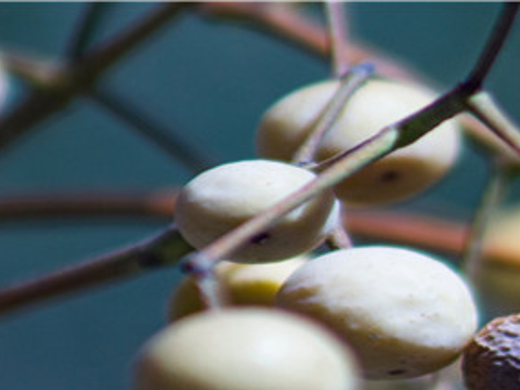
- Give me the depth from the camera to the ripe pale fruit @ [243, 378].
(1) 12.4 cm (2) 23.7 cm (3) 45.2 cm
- 1
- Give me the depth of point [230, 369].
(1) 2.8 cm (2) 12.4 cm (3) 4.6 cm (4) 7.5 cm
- 2
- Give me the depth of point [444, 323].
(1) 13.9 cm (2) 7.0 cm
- 1
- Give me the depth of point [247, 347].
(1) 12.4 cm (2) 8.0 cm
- 1
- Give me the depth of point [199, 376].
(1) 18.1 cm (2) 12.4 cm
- 2
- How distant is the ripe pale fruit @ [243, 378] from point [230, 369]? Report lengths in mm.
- 1 mm
